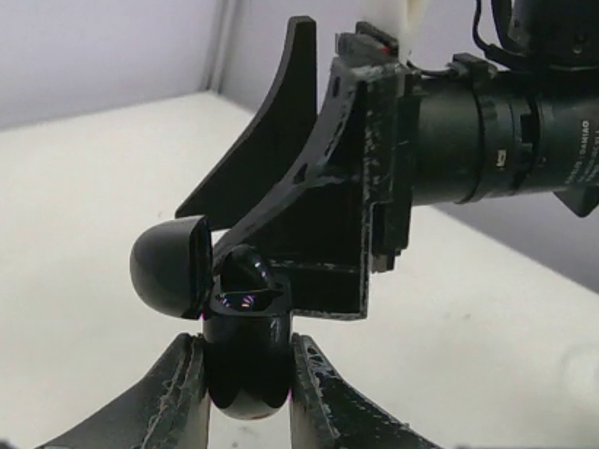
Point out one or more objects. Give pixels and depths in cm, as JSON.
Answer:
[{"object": "open black case", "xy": [249, 384], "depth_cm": 12.3}]

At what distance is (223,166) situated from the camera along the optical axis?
0.295 m

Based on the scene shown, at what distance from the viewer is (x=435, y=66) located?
2.596 ft

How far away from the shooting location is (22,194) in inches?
21.72

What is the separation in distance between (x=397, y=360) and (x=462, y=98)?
0.307 metres

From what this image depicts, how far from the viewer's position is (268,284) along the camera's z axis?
0.131 meters

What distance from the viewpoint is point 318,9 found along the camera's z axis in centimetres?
85.9

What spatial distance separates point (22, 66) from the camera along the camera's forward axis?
0.670 m

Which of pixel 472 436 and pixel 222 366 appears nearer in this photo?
pixel 222 366

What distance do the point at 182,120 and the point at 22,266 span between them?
1.312ft

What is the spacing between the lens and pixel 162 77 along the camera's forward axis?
34.73 inches

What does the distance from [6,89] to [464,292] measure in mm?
575

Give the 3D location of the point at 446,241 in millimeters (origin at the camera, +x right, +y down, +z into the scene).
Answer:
(179, 22, 719)

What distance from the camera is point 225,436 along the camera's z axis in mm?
378

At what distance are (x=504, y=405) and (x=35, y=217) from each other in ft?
1.497

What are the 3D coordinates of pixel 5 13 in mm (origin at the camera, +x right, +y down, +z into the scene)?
(-325, -232, 623)

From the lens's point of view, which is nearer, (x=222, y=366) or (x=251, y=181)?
(x=222, y=366)

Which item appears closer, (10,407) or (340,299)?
(340,299)
